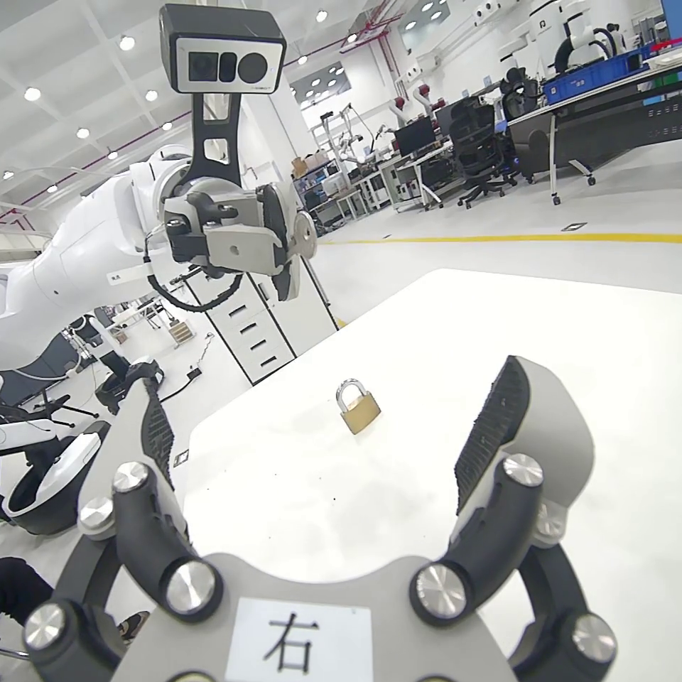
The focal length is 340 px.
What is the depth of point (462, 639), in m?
0.050
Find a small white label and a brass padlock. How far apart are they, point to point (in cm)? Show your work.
Small white label: pixel (283, 644), depth ≈ 5.0 cm
Brass padlock: pixel (362, 410), depth ≈ 40.1 cm
Difference across the image ≈ 7.3 cm
Depth difference = 40.1 − 5.0 = 35.1 cm
Total distance = √(difference across the image² + depth difference²) = √(7.3² + 35.1²) = 35.9 cm
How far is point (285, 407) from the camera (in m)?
0.545
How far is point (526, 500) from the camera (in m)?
0.066
